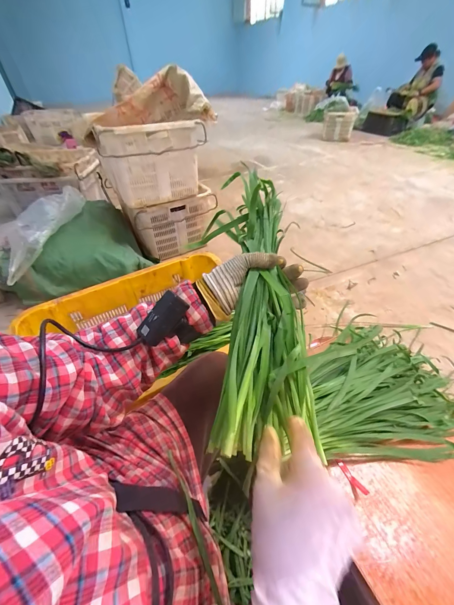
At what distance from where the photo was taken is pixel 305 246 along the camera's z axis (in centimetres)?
171.6

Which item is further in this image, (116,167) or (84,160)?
(84,160)

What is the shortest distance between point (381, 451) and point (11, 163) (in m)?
2.84

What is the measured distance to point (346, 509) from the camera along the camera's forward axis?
0.19m

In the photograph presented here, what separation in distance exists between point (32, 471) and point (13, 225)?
5.512ft

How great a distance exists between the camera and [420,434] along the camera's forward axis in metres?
0.54

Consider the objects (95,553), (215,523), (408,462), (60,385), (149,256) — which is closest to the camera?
(95,553)

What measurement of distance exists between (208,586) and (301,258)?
1.57 m

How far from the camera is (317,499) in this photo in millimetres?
190

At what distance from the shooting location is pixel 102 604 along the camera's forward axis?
17.1 cm

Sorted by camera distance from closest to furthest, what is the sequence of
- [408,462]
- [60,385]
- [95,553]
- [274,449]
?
[95,553] < [274,449] < [60,385] < [408,462]

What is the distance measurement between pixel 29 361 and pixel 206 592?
0.32m

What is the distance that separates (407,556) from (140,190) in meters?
1.55

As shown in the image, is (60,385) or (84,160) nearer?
(60,385)

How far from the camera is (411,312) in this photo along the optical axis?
1.22m

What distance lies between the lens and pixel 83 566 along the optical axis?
0.17 meters

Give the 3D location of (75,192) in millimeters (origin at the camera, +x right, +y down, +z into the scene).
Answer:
(-950, -691, 1598)

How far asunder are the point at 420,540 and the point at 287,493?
0.45 m

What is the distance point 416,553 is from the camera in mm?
423

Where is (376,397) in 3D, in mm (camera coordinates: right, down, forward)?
(323, 205, 551)

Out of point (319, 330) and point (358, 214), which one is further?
point (358, 214)

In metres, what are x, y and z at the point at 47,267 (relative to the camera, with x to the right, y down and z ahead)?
(-0.941, -0.182, 1.339)

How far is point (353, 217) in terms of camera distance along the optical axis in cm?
195.7
